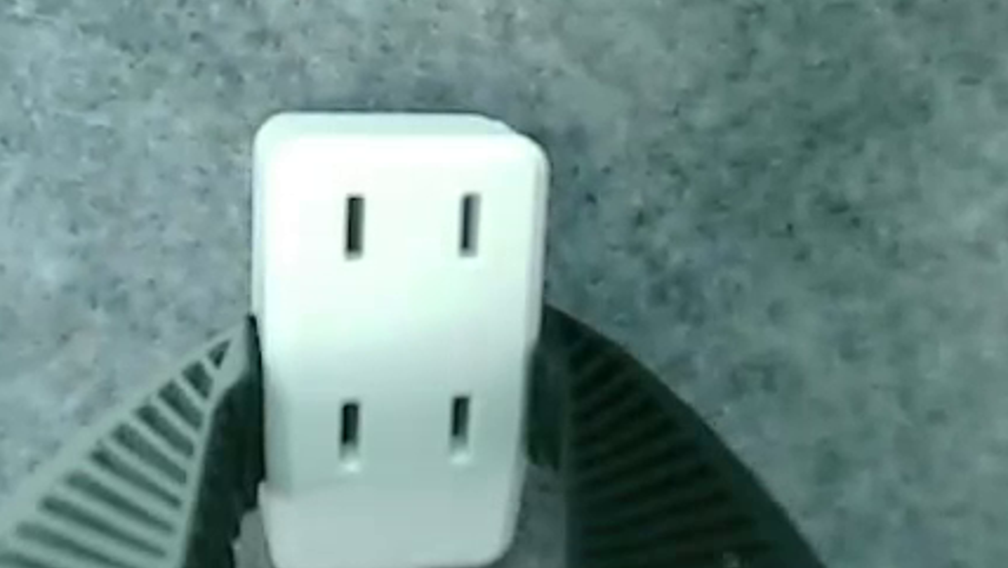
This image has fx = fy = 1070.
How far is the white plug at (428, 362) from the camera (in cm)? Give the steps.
Real size ~ 2.9 cm
Opposite edges: (263, 360), (529, 364)
Size in the image = sqrt((529 - 263)**2 + (364 - 360)**2) = 266 px
Distance = focal length * real size / size in the image = 1070 * 2.9 / 266 = 11.7 cm
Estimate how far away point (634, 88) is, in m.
0.153
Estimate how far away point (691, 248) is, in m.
0.156
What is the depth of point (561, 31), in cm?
15.1
